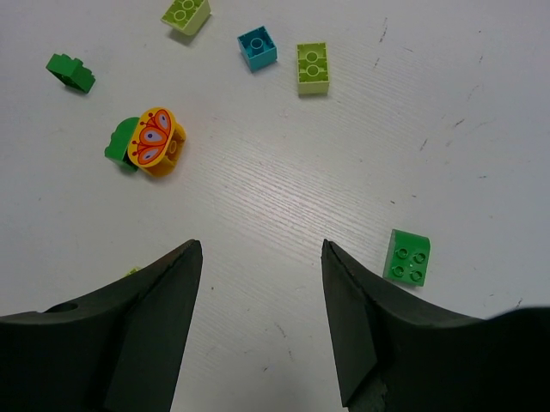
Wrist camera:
Query: The green lego at [408, 256] or pixel [349, 141], farther from camera?
Result: Pixel [349, 141] is further.
Query: How far into the scene is the orange butterfly lego at [155, 141], counting from the camera in mm?
Result: About 324 mm.
Query: how far away is pixel [278, 205] from the camera in this shot
(Unit: mm)
Result: Depth: 334 mm.
Query: Say the depth of pixel [41, 128]. (Unit: mm)
Result: 371 mm or so.
